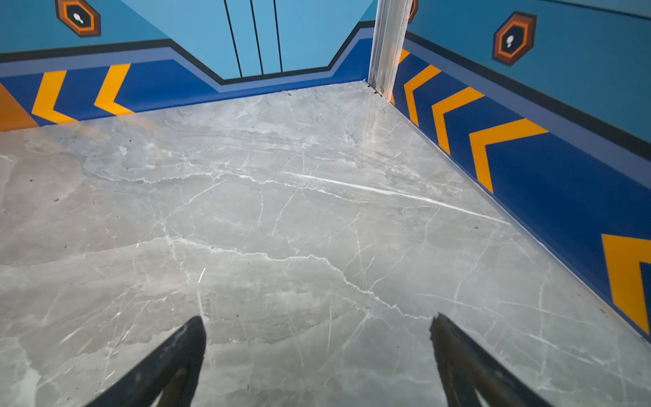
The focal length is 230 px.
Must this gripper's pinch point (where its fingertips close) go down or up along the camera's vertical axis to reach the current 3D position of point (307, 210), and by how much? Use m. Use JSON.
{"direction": "up", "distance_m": 0.037}

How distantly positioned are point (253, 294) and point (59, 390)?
0.386 feet

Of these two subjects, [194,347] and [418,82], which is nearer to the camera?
[194,347]

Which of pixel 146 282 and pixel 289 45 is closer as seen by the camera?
pixel 146 282

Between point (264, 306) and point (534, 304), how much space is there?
0.643ft

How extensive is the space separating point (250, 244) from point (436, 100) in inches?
13.50

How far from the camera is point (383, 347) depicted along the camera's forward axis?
0.149 metres

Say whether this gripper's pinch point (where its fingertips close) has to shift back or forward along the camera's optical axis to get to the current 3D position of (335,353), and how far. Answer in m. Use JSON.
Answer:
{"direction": "forward", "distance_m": 0.053}

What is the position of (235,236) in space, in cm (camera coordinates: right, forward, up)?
(-7.5, 20.5, -3.4)

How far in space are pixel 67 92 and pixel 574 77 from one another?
2.056 ft

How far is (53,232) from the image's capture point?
0.686 ft

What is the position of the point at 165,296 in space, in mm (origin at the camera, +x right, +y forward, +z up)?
(-114, 171, -71)

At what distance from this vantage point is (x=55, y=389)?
13.6 centimetres

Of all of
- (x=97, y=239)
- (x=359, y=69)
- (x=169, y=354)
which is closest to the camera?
(x=169, y=354)

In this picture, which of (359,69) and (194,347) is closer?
(194,347)

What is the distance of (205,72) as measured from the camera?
38.1 centimetres

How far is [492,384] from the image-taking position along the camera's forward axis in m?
0.062

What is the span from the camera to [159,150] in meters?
0.289

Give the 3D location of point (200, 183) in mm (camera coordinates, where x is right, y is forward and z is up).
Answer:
(-129, 250, 13)

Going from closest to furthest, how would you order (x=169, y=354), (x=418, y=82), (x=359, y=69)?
1. (x=169, y=354)
2. (x=418, y=82)
3. (x=359, y=69)

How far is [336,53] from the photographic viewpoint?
1.391 ft

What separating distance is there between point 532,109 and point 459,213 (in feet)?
0.443

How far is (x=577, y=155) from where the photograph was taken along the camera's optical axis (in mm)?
212

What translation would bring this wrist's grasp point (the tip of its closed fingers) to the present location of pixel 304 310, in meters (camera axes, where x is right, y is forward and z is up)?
(-0.009, 0.070, -0.026)

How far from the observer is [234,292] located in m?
0.173

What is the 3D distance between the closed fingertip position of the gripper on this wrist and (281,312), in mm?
78

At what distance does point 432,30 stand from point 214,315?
1.413ft
